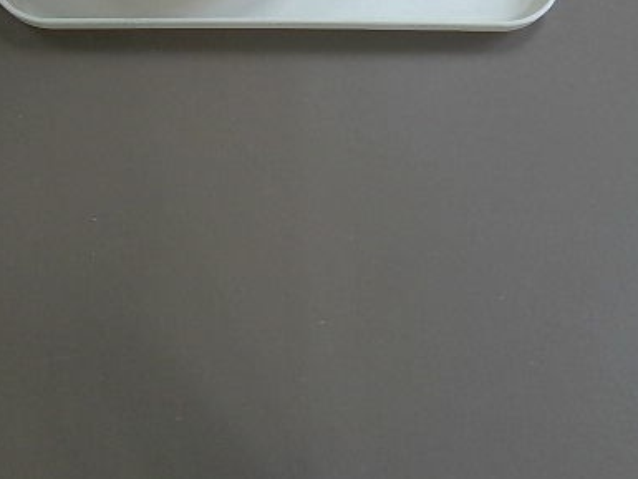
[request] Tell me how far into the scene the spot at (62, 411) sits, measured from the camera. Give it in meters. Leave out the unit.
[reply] 0.353
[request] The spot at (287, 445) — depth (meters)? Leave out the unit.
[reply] 0.358
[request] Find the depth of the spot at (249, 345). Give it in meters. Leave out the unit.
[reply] 0.369
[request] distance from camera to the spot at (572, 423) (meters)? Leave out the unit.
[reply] 0.372
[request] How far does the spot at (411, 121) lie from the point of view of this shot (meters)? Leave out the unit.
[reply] 0.408
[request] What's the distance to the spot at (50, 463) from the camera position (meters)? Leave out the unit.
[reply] 0.346
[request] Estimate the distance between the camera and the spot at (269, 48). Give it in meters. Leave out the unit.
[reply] 0.414
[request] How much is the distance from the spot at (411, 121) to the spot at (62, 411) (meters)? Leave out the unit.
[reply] 0.227
